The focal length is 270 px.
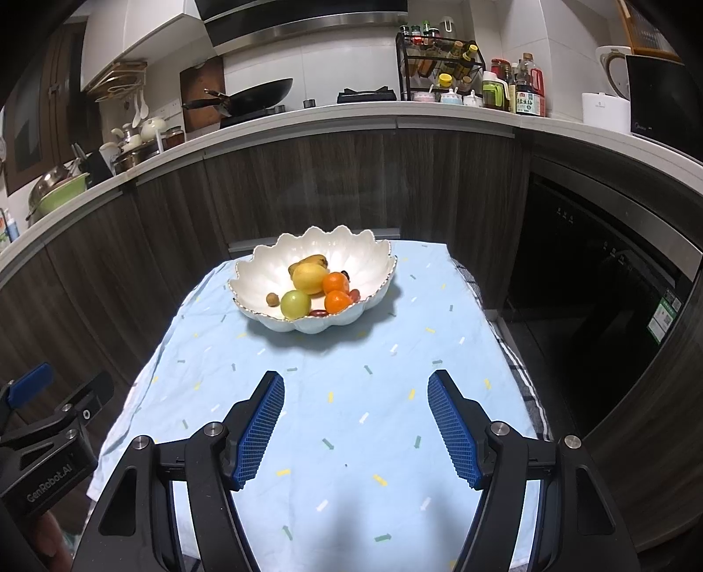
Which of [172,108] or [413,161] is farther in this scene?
[172,108]

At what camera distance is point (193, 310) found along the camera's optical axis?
459mm

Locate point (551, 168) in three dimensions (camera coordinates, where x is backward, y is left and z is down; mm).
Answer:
(-494, -500, -343)

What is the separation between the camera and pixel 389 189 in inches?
28.46

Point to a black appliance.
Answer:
(593,273)

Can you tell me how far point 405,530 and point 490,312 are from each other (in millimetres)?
935

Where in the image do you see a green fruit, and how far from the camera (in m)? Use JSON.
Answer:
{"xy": [295, 304], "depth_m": 0.392}

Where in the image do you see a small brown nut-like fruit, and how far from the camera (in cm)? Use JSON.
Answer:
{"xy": [273, 299], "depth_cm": 44.3}

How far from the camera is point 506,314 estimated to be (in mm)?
886

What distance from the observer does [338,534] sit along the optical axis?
0.177m

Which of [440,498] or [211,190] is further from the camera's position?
[211,190]

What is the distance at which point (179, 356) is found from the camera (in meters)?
0.367

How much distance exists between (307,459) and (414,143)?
742mm

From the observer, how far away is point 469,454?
2.62 inches

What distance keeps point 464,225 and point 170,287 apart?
1167 millimetres

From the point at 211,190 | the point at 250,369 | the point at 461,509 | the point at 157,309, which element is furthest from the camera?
the point at 157,309

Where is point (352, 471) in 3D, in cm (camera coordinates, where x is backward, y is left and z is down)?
(-23.2, 0.3, 16.6)

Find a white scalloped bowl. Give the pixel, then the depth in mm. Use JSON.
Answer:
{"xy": [352, 251], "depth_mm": 526}

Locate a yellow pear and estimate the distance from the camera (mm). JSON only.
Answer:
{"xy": [308, 277], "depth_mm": 437}

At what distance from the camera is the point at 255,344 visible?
389 millimetres

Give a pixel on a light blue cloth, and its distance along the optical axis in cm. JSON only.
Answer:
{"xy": [352, 418], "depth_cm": 28.3}

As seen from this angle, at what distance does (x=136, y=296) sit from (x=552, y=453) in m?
1.145

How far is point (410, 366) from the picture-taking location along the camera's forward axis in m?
0.334
